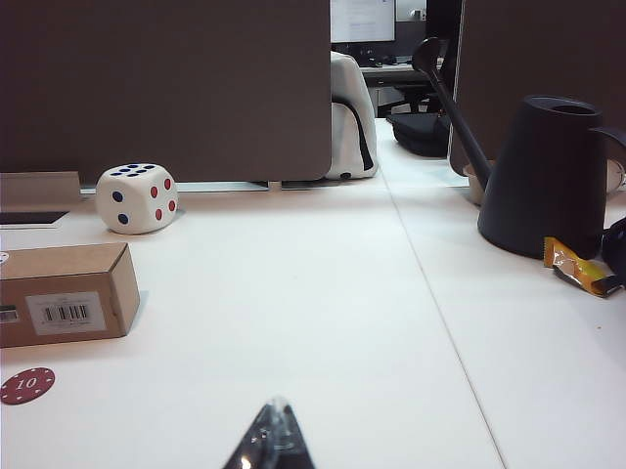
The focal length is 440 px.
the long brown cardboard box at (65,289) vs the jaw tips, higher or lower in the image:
higher
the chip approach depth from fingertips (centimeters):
16.8
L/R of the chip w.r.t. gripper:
left
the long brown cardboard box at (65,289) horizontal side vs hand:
left
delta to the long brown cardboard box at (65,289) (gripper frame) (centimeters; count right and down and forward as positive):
[-21.3, 16.0, 23.5]
